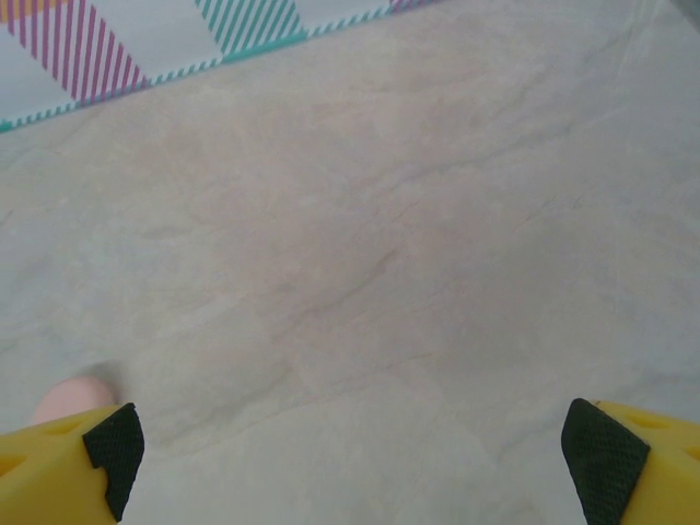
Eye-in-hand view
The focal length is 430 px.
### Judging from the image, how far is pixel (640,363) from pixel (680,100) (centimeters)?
I'd say 18.6 centimeters.

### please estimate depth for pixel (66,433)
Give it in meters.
Approximately 0.076 meters.

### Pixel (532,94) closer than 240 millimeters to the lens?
no

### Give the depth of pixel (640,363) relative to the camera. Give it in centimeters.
21.1 centimeters or so.

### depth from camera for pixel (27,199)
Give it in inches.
Depth: 15.2 inches.

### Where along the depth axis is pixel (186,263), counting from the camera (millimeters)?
Maybe 308 millimeters.

